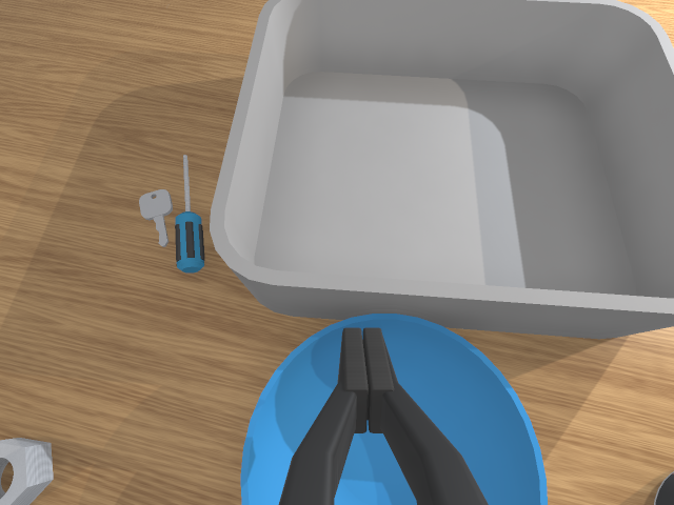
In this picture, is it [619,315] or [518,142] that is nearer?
[619,315]

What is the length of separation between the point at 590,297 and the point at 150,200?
0.271 metres

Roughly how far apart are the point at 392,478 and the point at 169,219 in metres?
0.216

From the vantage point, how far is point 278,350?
206 millimetres

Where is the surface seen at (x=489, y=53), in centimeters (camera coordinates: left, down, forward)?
(-12.0, -15.8, 26.7)

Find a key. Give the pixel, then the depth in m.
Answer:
(157, 210), 0.240 m

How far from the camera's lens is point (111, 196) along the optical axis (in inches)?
9.77

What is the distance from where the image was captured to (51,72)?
297 millimetres

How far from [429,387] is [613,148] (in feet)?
0.725

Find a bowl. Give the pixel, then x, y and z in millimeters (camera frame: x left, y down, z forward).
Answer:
(436, 387), at (-56, 76, 189)

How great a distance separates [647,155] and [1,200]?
447 millimetres

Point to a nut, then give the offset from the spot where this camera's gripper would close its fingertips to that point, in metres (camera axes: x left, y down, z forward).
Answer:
[26,469], offset (0.165, 0.069, 0.029)

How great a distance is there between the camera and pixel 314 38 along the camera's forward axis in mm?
265

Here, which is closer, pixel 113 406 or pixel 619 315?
pixel 619 315

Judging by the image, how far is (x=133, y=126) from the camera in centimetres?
27.3

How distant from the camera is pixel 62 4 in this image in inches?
13.08

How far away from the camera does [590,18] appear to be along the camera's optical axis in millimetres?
238

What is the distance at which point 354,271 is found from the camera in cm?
22.3

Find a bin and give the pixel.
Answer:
[455, 165]

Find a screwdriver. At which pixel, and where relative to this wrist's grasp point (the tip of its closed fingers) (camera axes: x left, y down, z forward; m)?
(189, 234), offset (0.105, -0.051, 0.078)

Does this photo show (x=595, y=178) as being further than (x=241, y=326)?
Yes

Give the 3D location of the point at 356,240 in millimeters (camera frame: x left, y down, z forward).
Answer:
(-13, -8, 232)
